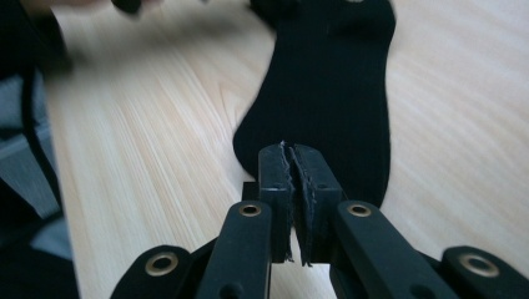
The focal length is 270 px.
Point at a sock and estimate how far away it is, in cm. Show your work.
Location: (318, 109)
Opposite edges: (257, 98), (386, 103)
Size in the image = √((386 − 257)² + (103 − 98)²) = 129 px
Physical size ≈ 8.9 cm
Distance from the camera = focal length × physical size ÷ size in the image = 270 × 8.9 ÷ 129 = 18.6 cm
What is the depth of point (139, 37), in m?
0.27
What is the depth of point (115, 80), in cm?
23.3
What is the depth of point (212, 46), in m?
0.24
